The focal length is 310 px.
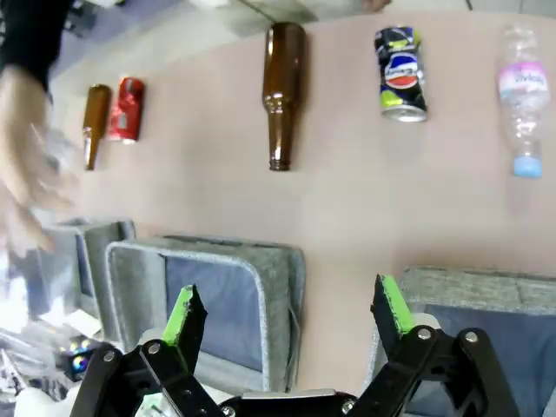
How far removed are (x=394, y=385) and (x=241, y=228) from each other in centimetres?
37.9

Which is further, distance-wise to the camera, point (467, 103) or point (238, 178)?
point (238, 178)

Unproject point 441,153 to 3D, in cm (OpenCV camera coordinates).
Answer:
(18.1, -6.8, 31.5)

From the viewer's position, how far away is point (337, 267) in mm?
377

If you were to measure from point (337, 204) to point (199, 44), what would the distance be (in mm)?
1690

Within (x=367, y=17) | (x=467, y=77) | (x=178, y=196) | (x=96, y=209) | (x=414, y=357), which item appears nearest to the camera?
(x=414, y=357)

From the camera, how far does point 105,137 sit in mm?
620

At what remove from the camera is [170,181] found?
1.675 ft

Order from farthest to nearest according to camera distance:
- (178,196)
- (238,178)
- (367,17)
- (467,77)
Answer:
(178,196), (238,178), (367,17), (467,77)

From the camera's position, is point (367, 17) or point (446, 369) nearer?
point (446, 369)

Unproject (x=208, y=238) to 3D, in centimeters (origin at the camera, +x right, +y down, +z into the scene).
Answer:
(-10.5, 3.6, 47.1)

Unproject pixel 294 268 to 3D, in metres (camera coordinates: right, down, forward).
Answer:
(0.020, 0.067, 0.393)

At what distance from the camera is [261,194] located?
42.5cm

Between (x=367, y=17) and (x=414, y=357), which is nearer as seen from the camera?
(x=414, y=357)

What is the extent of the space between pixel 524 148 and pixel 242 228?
0.373m

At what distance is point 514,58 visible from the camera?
26.1 cm

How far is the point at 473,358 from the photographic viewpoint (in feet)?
0.256

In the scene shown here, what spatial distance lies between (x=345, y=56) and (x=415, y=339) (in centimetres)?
36.4

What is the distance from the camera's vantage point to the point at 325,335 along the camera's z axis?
1.264 feet

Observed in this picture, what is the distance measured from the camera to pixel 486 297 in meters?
0.226

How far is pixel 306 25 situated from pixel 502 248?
1.241ft

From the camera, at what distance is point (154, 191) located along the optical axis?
1.747 feet

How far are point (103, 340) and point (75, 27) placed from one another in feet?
11.183
